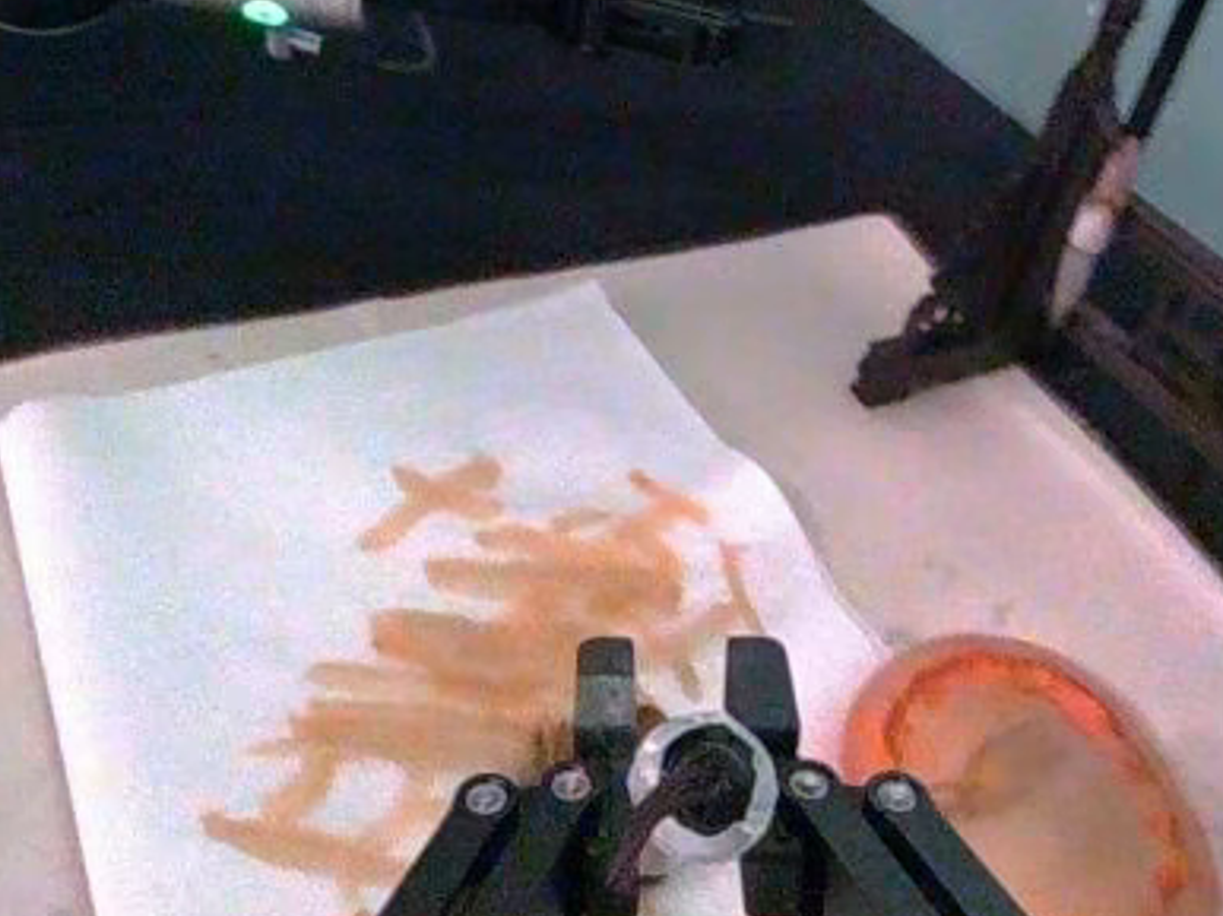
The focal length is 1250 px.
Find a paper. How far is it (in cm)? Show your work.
Position in the image: (318, 578)
Endpoints: (61, 735), (823, 574)
Size in pixels = √((823 - 61)² + (735 - 574)²) = 779 px
Real size ≈ 22.8 cm
Depth = focal length · real size / size in pixels = 1250 · 22.8 / 779 = 36.6 cm
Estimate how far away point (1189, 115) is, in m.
0.582
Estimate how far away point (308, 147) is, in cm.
57.8
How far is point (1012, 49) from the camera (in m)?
0.682
